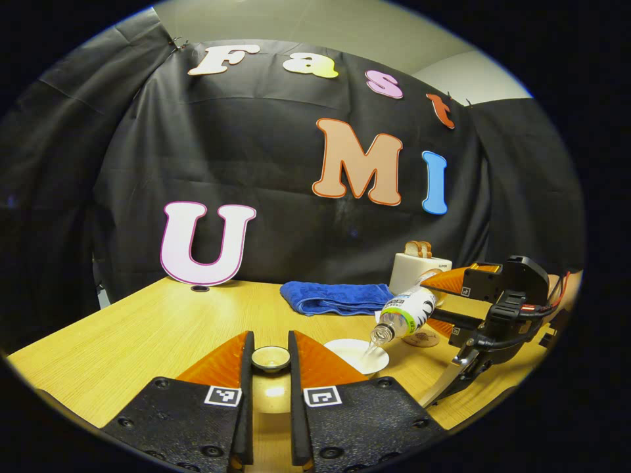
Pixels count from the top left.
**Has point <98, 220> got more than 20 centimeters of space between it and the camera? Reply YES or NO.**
YES

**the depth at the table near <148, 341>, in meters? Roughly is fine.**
0.19 meters

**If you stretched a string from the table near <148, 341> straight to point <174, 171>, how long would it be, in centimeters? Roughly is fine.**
58 centimeters

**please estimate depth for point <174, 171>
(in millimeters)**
531 millimeters

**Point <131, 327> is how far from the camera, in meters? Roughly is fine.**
0.21 meters

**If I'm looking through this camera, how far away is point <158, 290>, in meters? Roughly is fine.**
0.41 meters

